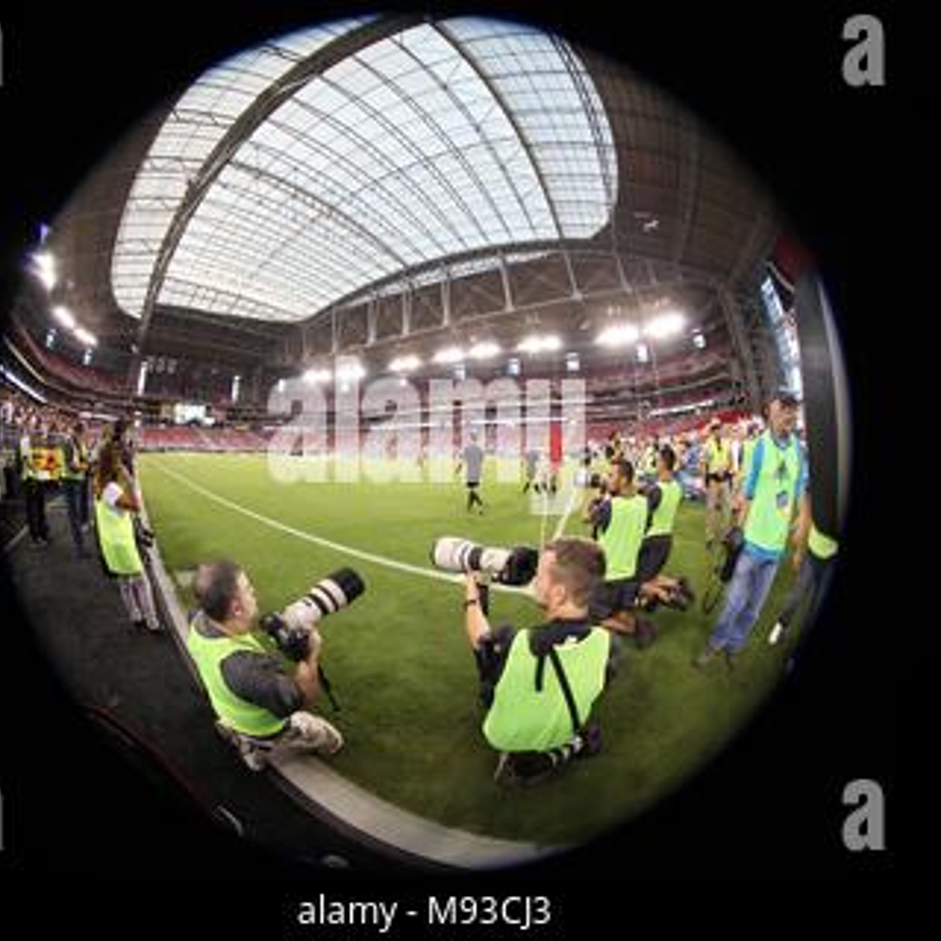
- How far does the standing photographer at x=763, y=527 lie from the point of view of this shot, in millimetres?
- Maybe 4340 mm.
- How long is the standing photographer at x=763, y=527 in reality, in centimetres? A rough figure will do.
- I make the standing photographer at x=763, y=527 about 175 cm.
